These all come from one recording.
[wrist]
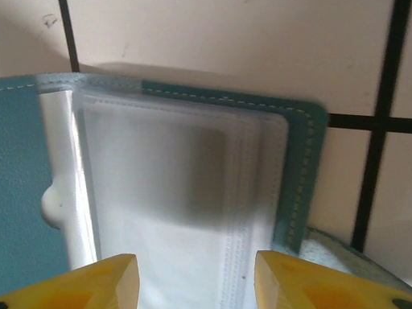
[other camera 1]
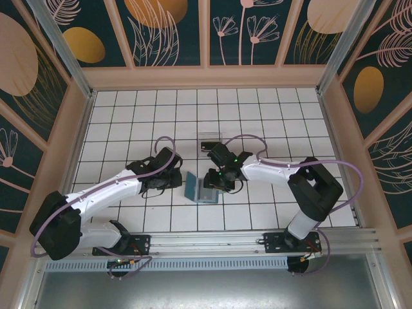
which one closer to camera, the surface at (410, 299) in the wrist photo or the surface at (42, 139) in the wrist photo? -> That would be the surface at (410, 299) in the wrist photo.
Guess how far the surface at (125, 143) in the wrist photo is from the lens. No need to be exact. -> Roughly 4 inches.
